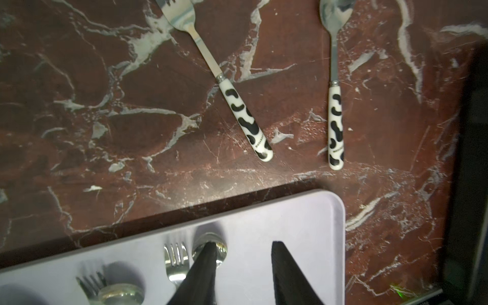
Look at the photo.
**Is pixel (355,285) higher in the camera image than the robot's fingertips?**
No.

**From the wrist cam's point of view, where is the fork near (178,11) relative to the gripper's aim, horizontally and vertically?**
2 inches left, 5 inches up.

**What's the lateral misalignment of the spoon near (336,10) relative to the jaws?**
3 inches right.

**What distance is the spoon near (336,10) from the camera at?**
Roughly 6 inches.

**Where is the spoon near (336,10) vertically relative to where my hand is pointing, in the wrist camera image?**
5 inches up.

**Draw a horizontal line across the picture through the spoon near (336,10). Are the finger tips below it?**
Yes.

